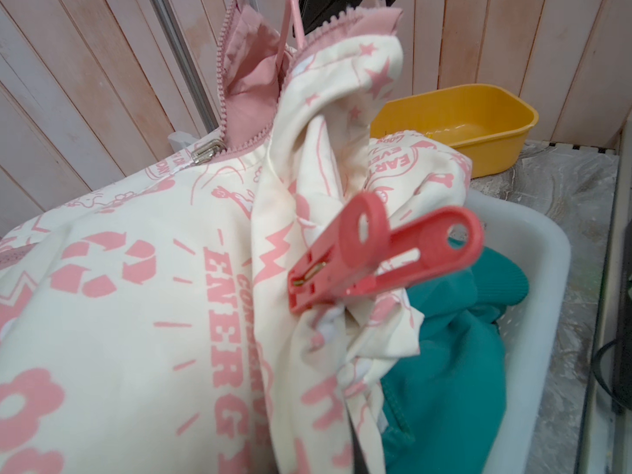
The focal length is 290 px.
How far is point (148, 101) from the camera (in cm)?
59.0
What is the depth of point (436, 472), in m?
0.112
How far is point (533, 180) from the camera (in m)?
0.380
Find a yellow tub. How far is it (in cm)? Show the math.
Position in the image: (473, 117)
Endpoints: (403, 98), (522, 146)
Apparent size = sqrt((522 - 403)**2 + (146 - 98)**2) = 128 px
True size ~ 18.9 cm
Depth = focal length * true size / apparent size = 290 * 18.9 / 128 = 42.8 cm
